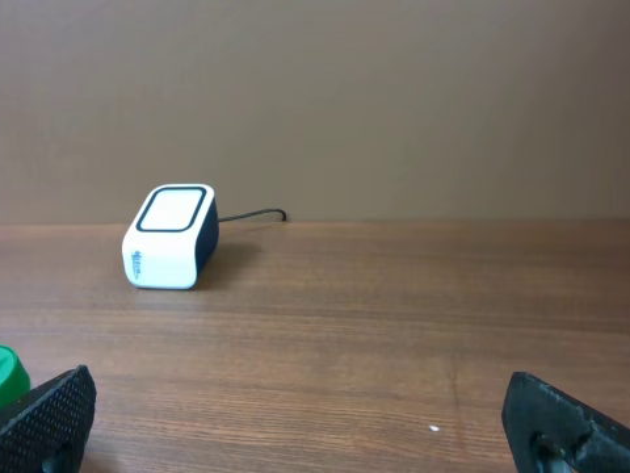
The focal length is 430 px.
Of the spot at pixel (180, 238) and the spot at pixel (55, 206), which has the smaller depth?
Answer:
the spot at pixel (180, 238)
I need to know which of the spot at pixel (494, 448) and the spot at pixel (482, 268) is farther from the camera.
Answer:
the spot at pixel (482, 268)
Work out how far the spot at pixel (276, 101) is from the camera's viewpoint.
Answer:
0.570 metres
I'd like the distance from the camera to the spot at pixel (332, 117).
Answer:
0.573 metres
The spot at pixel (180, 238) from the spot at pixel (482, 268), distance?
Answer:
0.343 metres
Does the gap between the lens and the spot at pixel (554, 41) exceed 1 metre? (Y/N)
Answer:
N
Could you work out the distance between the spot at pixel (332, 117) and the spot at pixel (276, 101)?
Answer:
0.079 metres
